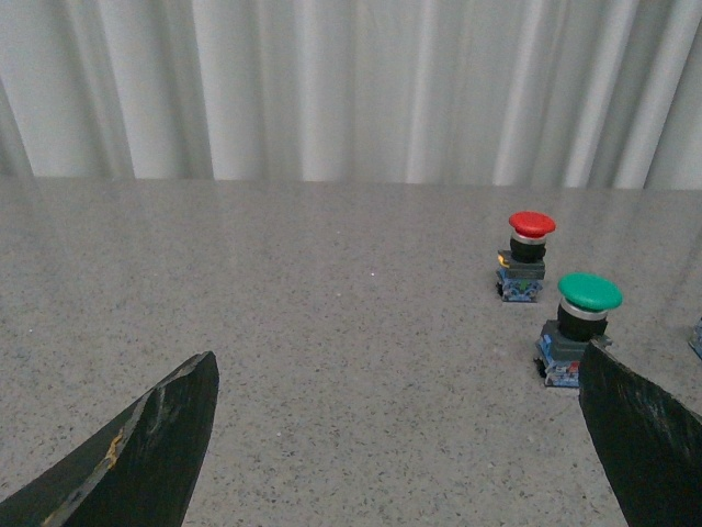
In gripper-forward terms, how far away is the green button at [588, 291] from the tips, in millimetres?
About 156 millimetres.
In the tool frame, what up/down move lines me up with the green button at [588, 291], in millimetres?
Go 85 millimetres down.
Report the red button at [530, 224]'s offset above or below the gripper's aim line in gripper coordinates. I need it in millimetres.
Move 81 millimetres down.
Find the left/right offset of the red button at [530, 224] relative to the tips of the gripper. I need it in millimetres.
139 millimetres right, more or less.
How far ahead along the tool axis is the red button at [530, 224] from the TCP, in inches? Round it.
Looks like 10 inches.
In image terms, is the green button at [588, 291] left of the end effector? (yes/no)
No.
